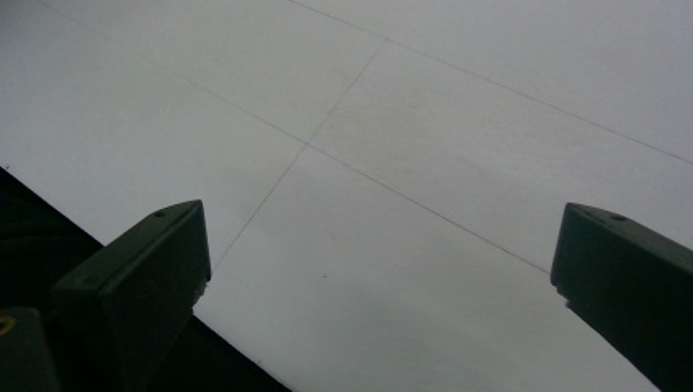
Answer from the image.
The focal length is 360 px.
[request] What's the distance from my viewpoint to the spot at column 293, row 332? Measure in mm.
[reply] 173 mm.
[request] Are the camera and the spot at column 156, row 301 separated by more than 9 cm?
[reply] No.
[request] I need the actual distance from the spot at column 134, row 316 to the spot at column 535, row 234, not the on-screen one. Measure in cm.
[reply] 17.9 cm.
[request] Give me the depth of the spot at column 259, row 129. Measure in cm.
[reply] 21.7 cm.
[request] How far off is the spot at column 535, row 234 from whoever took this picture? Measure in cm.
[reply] 18.1 cm.
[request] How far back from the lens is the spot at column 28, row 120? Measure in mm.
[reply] 233 mm.
